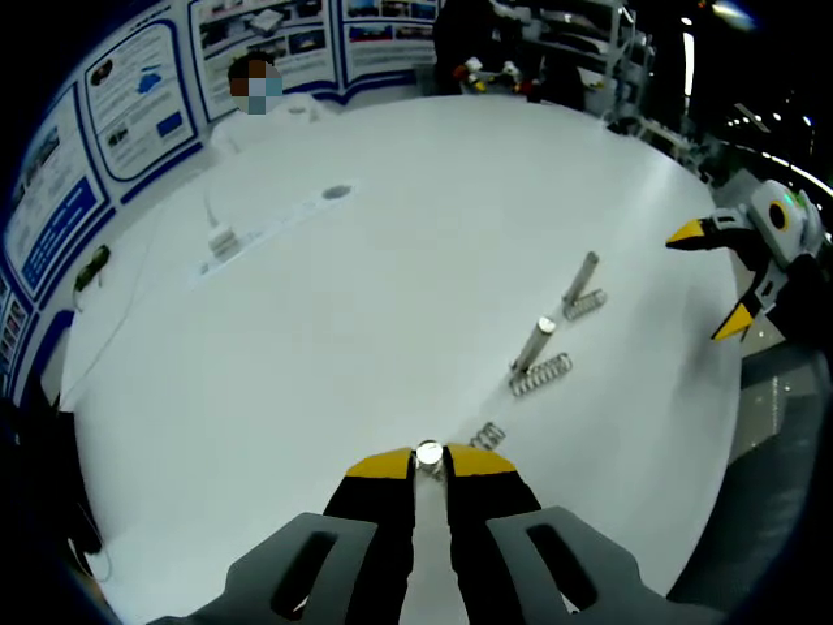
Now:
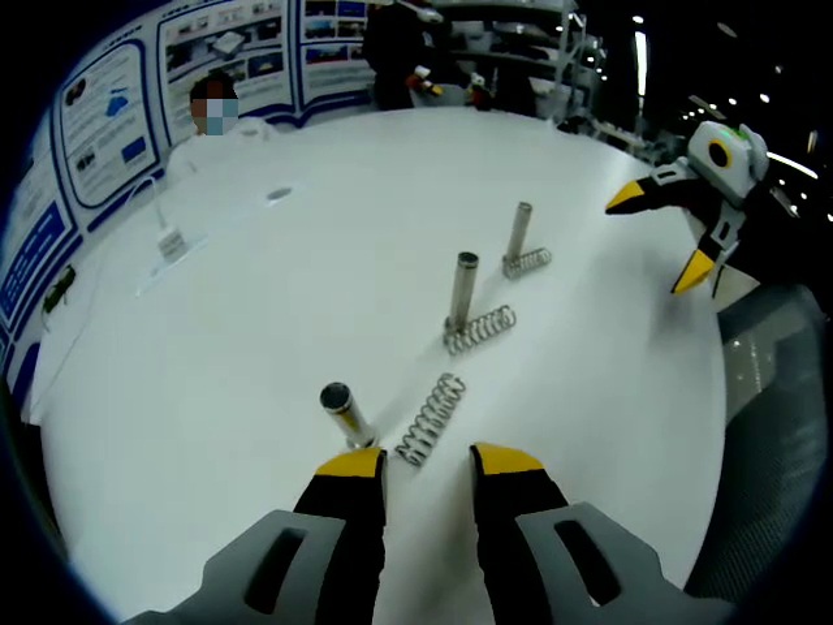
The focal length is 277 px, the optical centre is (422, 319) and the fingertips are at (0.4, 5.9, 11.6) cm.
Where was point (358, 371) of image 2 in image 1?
[417, 398]
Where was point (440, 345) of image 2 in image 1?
[505, 386]
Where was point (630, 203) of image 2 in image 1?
[688, 241]
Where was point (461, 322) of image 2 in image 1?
[526, 365]
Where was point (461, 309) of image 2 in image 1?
[529, 360]
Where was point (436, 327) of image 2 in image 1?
[502, 368]
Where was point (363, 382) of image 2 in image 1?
[423, 408]
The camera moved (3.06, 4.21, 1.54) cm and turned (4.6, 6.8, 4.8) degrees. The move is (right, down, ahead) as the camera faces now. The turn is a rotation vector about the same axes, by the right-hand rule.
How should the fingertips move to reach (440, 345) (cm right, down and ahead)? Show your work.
In image 1: (505, 386)
Lens distortion: small
Corrected for the turn = (505, 386) rotated by (-4.6, -6.8, -4.8) degrees = (478, 402)
Shift in y = 402 - 345 = 57 px
Pixels from centre = 402 - 319 = 83 px
Depth = (focal length * move down - pixels from centre * move ahead) / shift = (277 * 4.21 - 83 * 1.54) / 57 = (1166.17 - 127.82) / 57 = 1038.35 / 57 = 18.2 cm
Right of the camera = (x - centre x) * depth / focal length = (440 - 422) * 18.2 / 277 = 1.2 cm
Down from the camera = (y - centre y) * depth / focal length = (345 - 319) * 18.2 / 277 = 1.7 cm
Offset = (right, down, depth) - fingertips = (1.2, 1.7, 18.2) - (0.4, 5.9, 11.6) = (0.8, -4.2, 6.6) cm
Would the fingertips close on that exact spot? no
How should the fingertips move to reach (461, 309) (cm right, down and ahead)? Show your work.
In image 1: (529, 360)
Lens distortion: small
Corrected for the turn = (529, 360) rotated by (-4.6, -6.8, -4.8) degrees = (498, 373)
Shift in y = 373 - 309 = 64 px
Pixels from centre = 373 - 319 = 54 px
Depth = (focal length * move down - pixels from centre * move ahead) / shift = (277 * 4.21 - 54 * 1.54) / 64 = (1166.17 - 83.16) / 64 = 1083.01 / 64 = 16.9 cm
Right of the camera = (x - centre x) * depth / focal length = (461 - 422) * 16.9 / 277 = 2.4 cm
Down from the camera = (y - centre y) * depth / focal length = (309 - 319) * 16.9 / 277 = -0.6 cm
Offset = (right, down, depth) - fingertips = (2.4, -0.6, 16.9) - (0.4, 5.9, 11.6) = (2.0, -6.5, 5.3) cm
Would the fingertips close on that exact spot? no
